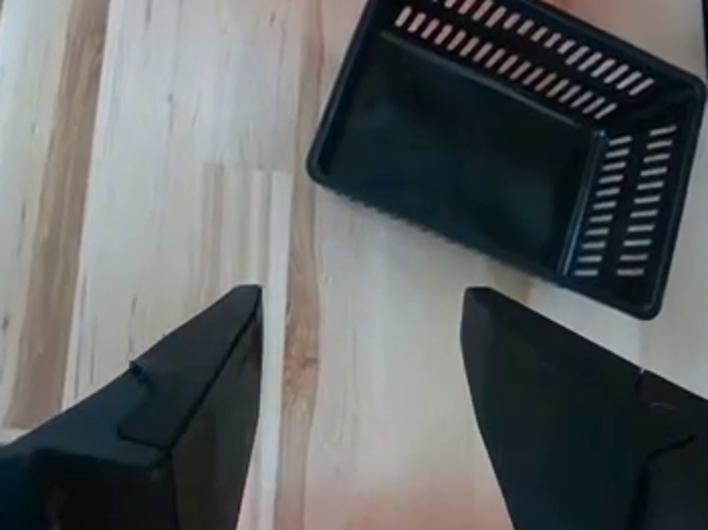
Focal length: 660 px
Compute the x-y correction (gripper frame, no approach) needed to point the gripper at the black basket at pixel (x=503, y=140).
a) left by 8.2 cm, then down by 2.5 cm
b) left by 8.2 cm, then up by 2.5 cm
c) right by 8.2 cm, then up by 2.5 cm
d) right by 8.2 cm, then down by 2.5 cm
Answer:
d) right by 8.2 cm, then down by 2.5 cm
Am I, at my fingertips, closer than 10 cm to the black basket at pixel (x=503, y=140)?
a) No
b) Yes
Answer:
a) No
